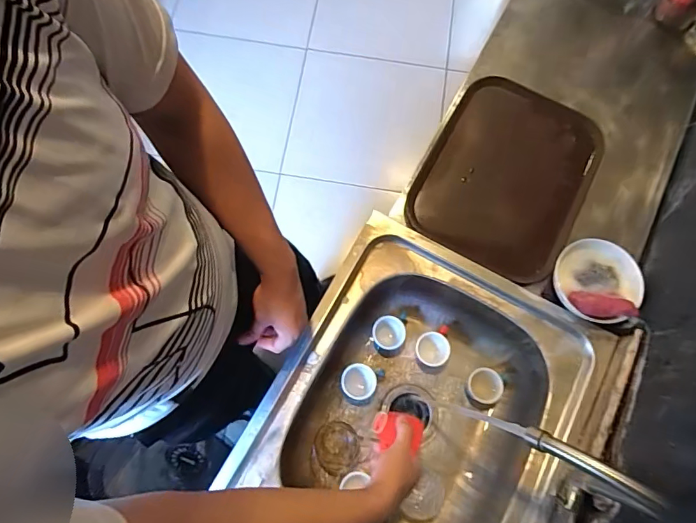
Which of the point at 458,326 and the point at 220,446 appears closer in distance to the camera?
the point at 458,326

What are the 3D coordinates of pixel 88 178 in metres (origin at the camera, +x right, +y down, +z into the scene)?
(-0.155, -0.049, 0.266)

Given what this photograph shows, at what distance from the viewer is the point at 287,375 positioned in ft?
2.484

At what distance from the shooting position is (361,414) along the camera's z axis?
2.762 ft

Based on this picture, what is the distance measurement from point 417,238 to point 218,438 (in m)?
0.823

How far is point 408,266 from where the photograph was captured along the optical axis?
81.5 cm

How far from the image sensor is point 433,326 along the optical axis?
2.924 feet

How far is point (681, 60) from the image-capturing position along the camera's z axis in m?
0.976

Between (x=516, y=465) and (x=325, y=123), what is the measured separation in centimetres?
158.6

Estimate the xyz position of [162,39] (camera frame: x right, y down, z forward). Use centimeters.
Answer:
(-14.8, -17.7, 35.3)

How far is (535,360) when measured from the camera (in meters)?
0.801

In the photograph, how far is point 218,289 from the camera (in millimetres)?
442

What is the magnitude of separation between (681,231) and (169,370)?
83.3cm

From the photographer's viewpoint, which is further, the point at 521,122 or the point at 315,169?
the point at 315,169

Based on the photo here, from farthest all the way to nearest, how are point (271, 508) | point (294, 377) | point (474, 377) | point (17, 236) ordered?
point (474, 377), point (294, 377), point (271, 508), point (17, 236)

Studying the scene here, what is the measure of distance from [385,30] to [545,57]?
1.386 metres

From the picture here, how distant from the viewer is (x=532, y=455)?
0.722 meters

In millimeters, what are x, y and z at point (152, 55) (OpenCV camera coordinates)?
(-153, -162, 348)

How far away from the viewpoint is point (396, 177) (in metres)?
1.943

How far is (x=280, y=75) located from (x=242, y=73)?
17.6 cm

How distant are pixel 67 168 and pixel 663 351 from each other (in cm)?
75.8

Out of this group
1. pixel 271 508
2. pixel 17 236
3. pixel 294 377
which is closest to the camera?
pixel 17 236

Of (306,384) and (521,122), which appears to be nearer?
(306,384)
